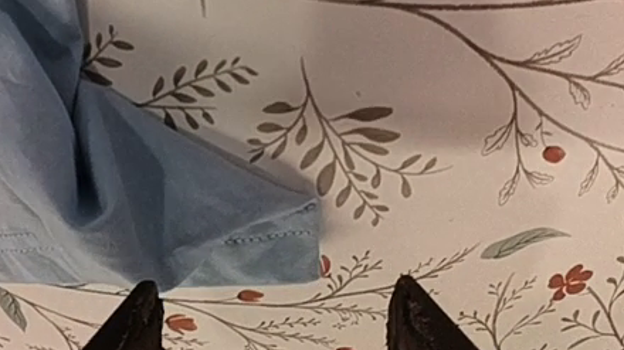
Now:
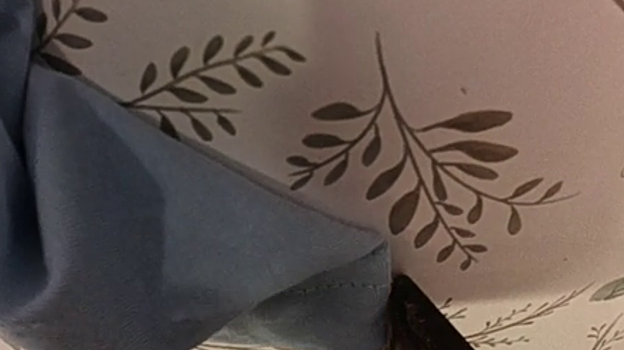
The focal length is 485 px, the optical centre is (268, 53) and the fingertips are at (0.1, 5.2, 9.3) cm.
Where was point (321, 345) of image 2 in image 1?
[273, 278]
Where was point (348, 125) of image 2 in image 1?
[285, 117]
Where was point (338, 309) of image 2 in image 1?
[284, 251]
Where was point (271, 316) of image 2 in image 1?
[237, 258]
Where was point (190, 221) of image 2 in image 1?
[181, 187]
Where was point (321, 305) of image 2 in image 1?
[272, 248]
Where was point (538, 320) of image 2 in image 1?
[441, 274]
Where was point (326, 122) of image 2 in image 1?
[272, 115]
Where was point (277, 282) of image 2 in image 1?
[241, 227]
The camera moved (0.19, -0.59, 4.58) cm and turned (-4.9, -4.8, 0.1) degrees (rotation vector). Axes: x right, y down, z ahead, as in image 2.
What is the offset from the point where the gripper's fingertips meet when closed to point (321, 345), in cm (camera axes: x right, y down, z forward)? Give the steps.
In image 1: (273, 278)
Lens distortion: too large to triangulate
Estimated depth ≈ 9.1 cm
Right of the camera ≈ 1.1 cm
Down from the camera ≈ 6.3 cm
Offset = (right, down, depth) - fingertips = (1.1, 6.3, 9.1) - (0.1, 5.2, 9.3) = (1.0, 1.1, -0.2) cm
Between the fingers? yes
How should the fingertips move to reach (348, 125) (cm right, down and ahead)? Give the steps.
In image 1: (285, 117)
Lens distortion: small
With the camera's turn undone = (285, 117) rotated by (4.9, 4.8, -0.1) degrees = (326, 75)
Shift in y = 75 - 125 = -50 px
Pixels from centre = 75 - 53 = 22 px
Depth = (focal length × move down - pixels from centre × move ahead) / shift = (485 × (-0.59) - 22 × 4.58) / (-50) = (-286.15 - 100.76) / (-50) = -386.91 / (-50) = 7.7 cm
Right of the camera = (x - centre x) × depth / focal length = (348 - 268) × 7.7 / 485 = 1.3 cm
Down from the camera = (y - centre y) × depth / focal length = (125 - 53) × 7.7 / 485 = 1.1 cm
Offset = (right, down, depth) - fingertips = (1.3, 1.1, 7.7) - (0.1, 5.2, 9.3) = (1.2, -4.1, -1.6) cm
Between the fingers? no
